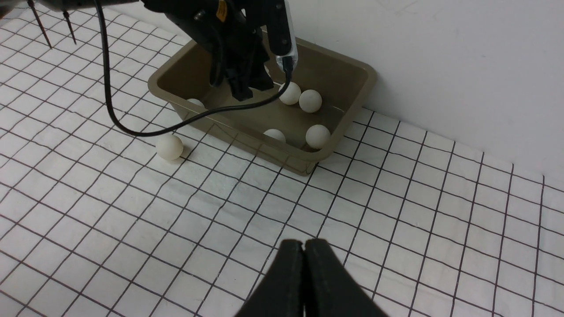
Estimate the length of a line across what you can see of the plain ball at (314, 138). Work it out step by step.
Actual size ≈ 4.0 cm
Edge pixels: (309, 145), (325, 127)
Size in pixels = √((325 - 309)² + (145 - 127)²) = 24 px
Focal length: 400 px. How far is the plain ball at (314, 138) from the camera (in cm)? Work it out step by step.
Distance from the camera = focal length · actual size / size in pixels = 400 · 4.0 / 24 = 66.7 cm
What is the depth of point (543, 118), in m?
0.58
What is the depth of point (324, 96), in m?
0.73
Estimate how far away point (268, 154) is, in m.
0.62
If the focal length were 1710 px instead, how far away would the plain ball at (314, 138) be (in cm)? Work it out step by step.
Distance from the camera = focal length · actual size / size in pixels = 1710 · 4.0 / 24 = 285.0 cm
